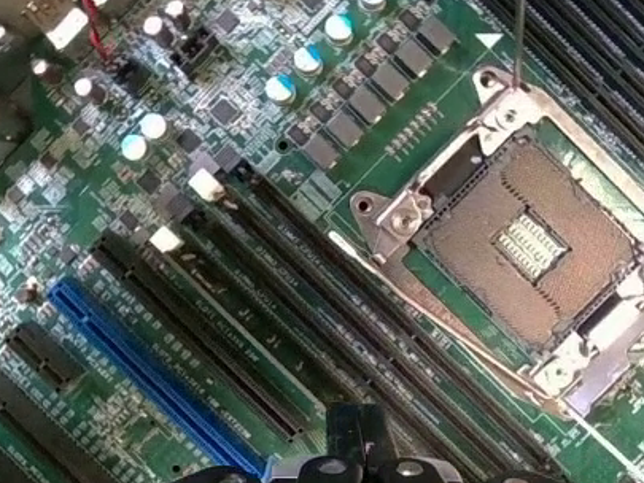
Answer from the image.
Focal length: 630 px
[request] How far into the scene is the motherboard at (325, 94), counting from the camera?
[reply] Approximately 20.2 cm
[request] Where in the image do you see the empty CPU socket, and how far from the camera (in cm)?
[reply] (531, 239), 20.2 cm
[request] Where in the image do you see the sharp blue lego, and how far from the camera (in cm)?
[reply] I can't answer that: there isn't a sharp blue lego in the photo.
